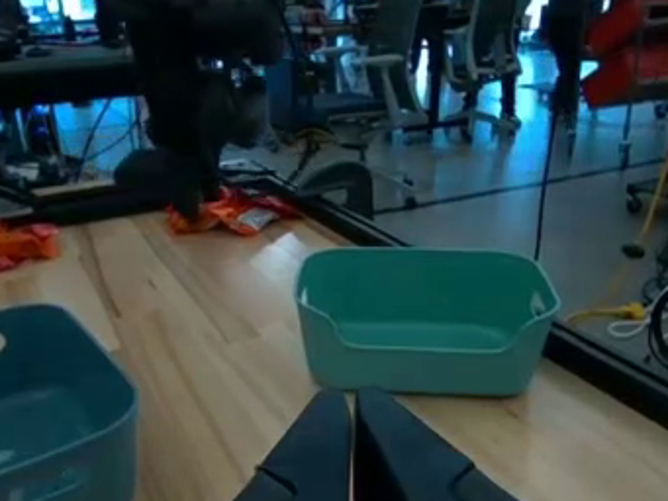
How far left/right must the TCP travel to sit in line with the blue bin near (16,417)? -> For the blue bin near (16,417): 164 mm left.
Tell me the sideways offset of the teal bin near (426,319) relative to the end effector. -> It comes to 99 mm right.
Tell me how much farther the gripper must advance to line up with the blue bin near (16,417). -> 237 mm.
How much further along its pointing direction must the tool tip go to reach the level of the teal bin near (426,319)? -> Roughly 330 mm ahead of the tips.
